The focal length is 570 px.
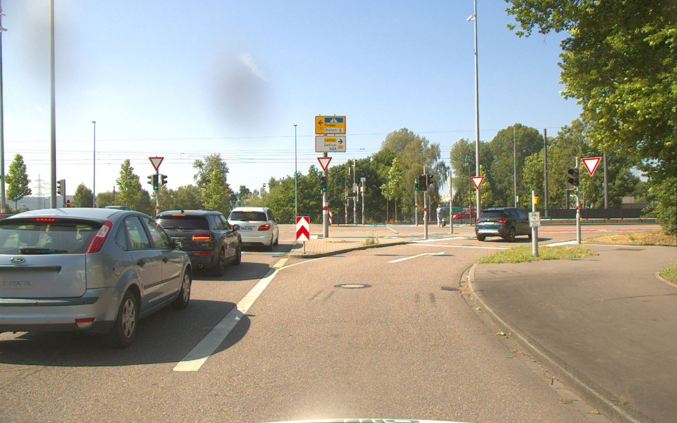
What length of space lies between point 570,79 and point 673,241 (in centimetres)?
1609

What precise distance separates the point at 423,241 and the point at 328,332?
66.2 ft

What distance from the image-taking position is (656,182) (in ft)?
89.6

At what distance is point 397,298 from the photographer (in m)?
9.83

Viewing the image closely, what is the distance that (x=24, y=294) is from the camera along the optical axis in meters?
5.16

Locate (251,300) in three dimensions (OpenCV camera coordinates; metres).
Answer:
(-1.59, 1.50, 9.74)

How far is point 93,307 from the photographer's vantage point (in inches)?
223

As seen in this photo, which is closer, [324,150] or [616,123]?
[616,123]

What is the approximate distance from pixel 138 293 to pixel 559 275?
8.36m

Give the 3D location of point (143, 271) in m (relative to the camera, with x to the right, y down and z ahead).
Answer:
(-2.37, 0.72, 6.72)

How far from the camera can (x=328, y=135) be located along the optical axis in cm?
3054

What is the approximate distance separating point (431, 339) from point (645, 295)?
3974 mm

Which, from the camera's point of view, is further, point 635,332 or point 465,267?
point 465,267

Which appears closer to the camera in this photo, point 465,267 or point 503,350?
point 503,350

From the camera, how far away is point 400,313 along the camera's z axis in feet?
27.6

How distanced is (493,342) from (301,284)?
579 cm

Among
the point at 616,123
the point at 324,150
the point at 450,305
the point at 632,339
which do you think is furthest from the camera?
the point at 324,150

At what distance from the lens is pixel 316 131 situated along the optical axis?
100.0 ft

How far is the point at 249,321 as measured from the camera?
791 cm

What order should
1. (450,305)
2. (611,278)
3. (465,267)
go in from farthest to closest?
(465,267) > (611,278) > (450,305)

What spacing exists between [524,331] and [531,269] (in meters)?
6.55

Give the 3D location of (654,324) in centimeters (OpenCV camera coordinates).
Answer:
(362, 130, 665)

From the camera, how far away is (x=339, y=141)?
1201 inches
